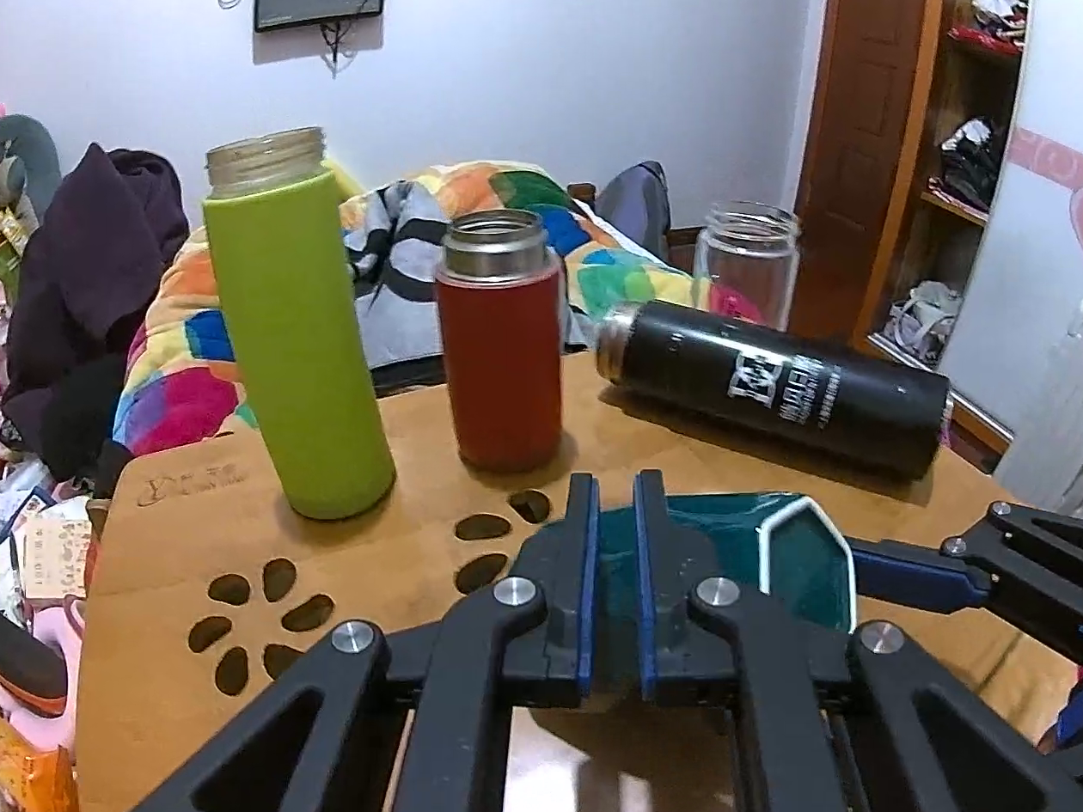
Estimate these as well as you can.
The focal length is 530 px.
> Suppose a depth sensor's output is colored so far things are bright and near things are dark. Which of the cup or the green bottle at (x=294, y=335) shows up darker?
the cup
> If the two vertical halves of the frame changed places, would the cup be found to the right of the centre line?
no
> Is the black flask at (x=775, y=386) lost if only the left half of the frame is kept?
yes
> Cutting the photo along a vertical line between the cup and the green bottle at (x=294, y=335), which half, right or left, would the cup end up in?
right
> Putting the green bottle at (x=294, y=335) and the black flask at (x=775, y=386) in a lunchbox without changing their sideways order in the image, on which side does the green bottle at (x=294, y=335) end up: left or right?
left
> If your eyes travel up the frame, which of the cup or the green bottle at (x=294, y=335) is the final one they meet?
the green bottle
